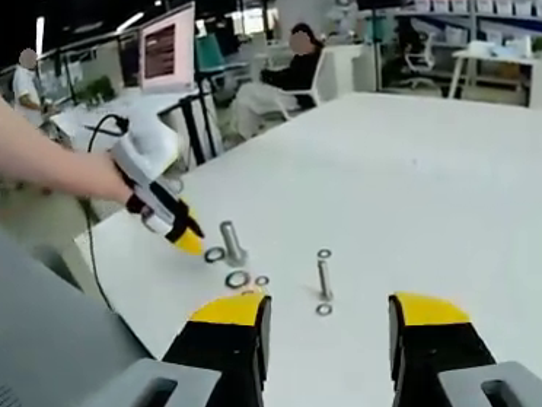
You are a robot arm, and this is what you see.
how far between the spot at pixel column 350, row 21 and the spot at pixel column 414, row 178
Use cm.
500.1
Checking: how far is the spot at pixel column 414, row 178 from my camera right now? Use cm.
55.0
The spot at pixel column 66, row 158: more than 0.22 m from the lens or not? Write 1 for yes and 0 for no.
1
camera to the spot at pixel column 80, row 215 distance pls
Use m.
2.385
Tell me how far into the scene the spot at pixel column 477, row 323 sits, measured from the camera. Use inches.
10.4
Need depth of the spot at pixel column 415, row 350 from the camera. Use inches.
2.8
